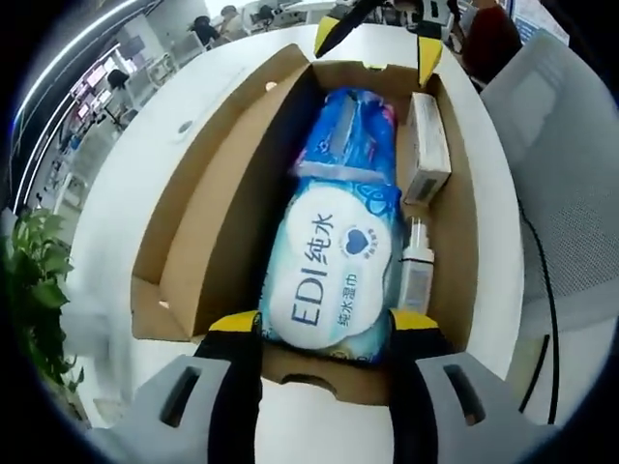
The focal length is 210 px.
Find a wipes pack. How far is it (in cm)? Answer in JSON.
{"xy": [323, 292], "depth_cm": 12.3}
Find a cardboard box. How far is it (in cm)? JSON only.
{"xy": [430, 171], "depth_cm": 14.3}
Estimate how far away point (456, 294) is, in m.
0.10
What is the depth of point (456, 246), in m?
0.12
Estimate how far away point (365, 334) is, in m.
0.12
